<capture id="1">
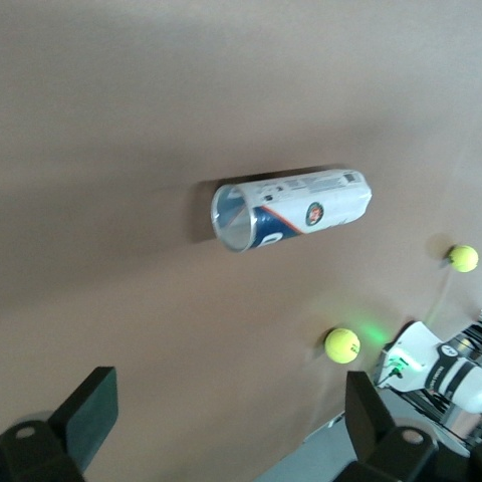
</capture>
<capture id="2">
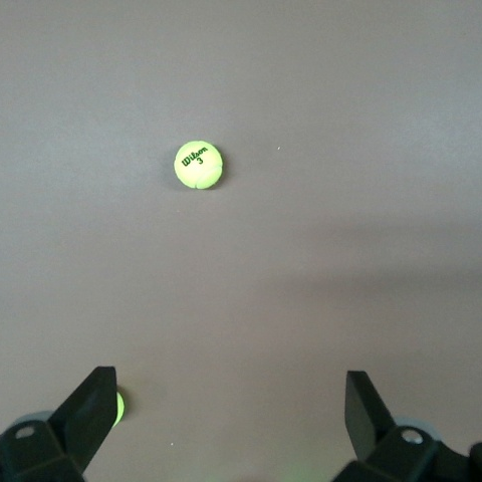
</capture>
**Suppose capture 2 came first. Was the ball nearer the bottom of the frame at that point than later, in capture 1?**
no

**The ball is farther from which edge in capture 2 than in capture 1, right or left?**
right

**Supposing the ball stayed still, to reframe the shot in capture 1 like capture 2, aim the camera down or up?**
down

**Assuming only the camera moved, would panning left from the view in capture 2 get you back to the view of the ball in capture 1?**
yes

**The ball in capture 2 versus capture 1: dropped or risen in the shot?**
risen

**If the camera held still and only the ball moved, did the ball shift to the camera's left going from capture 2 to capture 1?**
no

